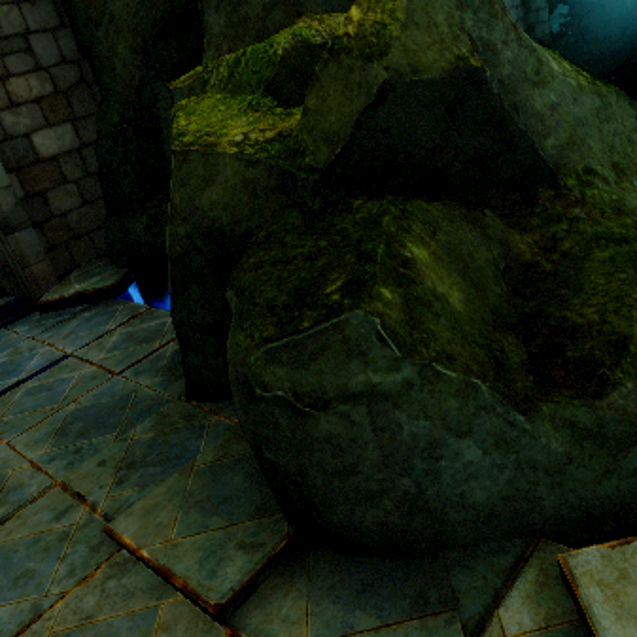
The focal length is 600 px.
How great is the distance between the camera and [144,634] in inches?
109

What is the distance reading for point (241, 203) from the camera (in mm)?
3630

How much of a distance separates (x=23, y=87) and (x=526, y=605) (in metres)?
7.18

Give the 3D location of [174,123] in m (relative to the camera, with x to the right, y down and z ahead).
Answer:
(-1.02, -1.42, 4.35)

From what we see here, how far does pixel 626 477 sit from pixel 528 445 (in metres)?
0.46

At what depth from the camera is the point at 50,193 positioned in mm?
7268

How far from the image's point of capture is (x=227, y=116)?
14.3ft

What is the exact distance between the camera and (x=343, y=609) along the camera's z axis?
2579mm

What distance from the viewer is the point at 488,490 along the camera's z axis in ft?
8.35

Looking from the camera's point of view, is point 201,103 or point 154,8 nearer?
point 201,103

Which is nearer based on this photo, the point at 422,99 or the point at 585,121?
the point at 422,99

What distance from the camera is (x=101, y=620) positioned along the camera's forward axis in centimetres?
291

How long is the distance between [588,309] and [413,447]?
45.6 inches

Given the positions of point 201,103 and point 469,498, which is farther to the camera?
point 201,103

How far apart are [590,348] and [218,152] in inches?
95.4

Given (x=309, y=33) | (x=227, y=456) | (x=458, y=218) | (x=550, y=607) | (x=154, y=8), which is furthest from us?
(x=154, y=8)

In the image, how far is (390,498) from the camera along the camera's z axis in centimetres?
262

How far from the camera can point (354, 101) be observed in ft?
10.7

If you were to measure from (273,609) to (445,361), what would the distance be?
1308 millimetres

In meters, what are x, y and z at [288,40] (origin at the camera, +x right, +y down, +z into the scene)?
(-0.22, -2.11, 4.46)

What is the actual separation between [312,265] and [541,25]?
51.1ft

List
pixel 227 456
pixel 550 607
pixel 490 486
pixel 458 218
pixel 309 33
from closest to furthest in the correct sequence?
pixel 550 607 → pixel 490 486 → pixel 458 218 → pixel 227 456 → pixel 309 33

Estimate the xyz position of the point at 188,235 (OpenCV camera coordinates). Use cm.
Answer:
(-82, -55, 390)
